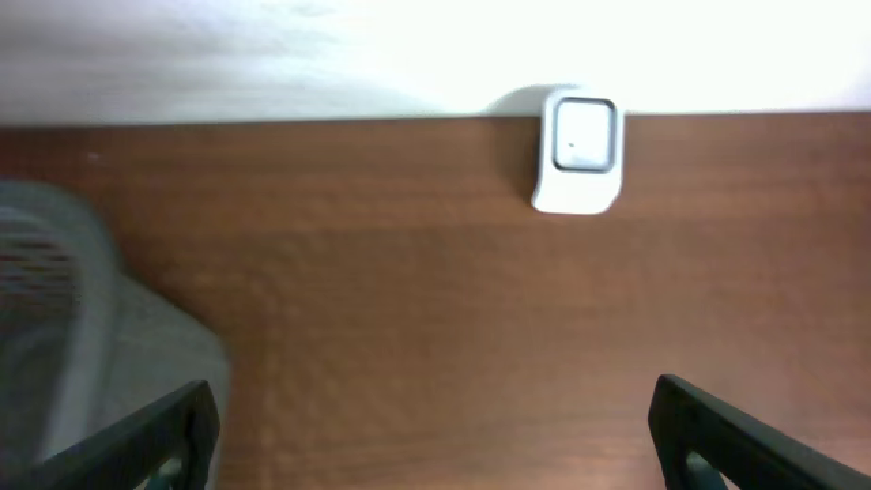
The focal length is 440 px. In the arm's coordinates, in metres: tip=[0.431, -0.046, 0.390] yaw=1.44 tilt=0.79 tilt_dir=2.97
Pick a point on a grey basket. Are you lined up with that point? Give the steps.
Grey basket: pixel (101, 346)
Spot straight below the gripper: (416, 398)
Error right in the picture ~ -0.155 m
Error up in the picture ~ 0.021 m
Picture right, in the arm's axes = (cos(yaw), sin(yaw)) = (cos(1.44), sin(1.44)) = (0.130, 0.991)
Picture up, in the arm's axes = (-sin(yaw), cos(yaw)) = (-0.991, 0.130)
Move = error right * picture right + error up * picture up = -0.155 * (0.130, 0.991) + 0.021 * (-0.991, 0.130) = (-0.041, -0.151) m
Target = tip + move = (0.431, -0.046) + (-0.041, -0.151) = (0.390, -0.197) m
Length of the move = sqrt((-0.041)**2 + (-0.151)**2) = 0.156 m
Lined up (within 0.02 m)? 0.156 >= 0.02, so no
